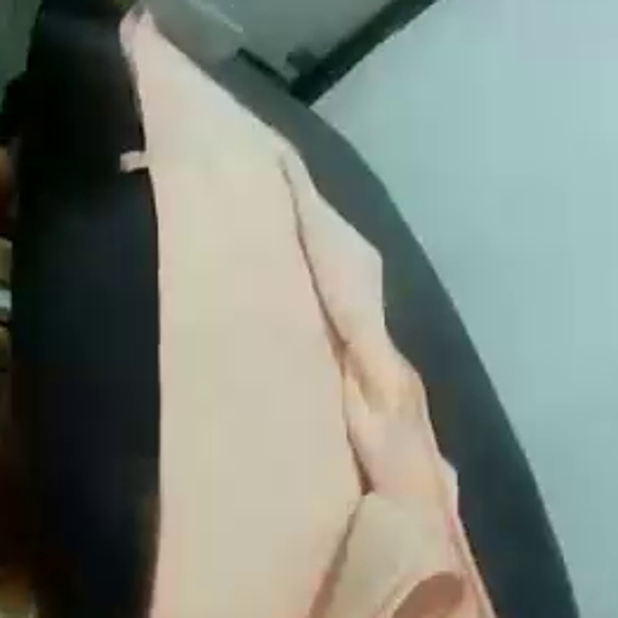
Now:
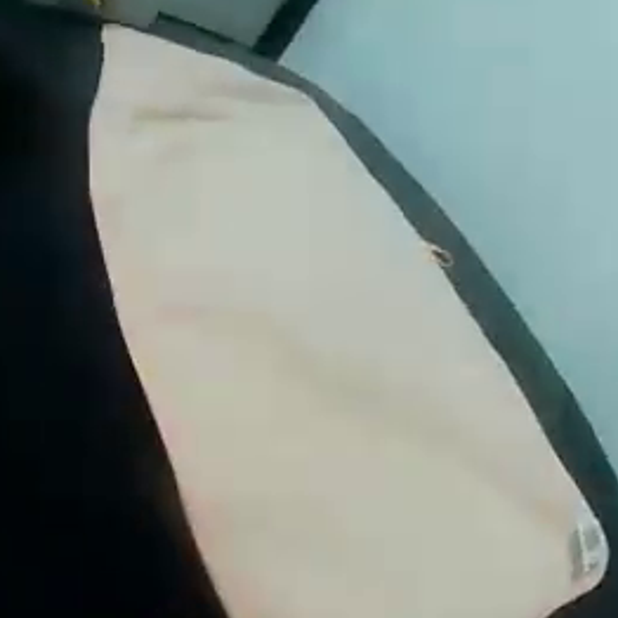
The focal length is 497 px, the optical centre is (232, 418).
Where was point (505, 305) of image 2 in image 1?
[488, 381]
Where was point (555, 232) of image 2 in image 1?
[542, 326]
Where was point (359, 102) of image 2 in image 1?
[392, 163]
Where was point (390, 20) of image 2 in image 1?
[438, 93]
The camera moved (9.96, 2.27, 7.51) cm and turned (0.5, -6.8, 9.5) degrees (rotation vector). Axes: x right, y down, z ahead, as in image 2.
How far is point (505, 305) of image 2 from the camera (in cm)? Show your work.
Same point in image 1: (488, 381)
Lens distortion: too large to triangulate
Depth by eye ≈ 53.8 cm
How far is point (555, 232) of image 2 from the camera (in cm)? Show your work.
Same point in image 1: (542, 326)
Lens distortion: too large to triangulate
Depth by eye ≈ 51.3 cm
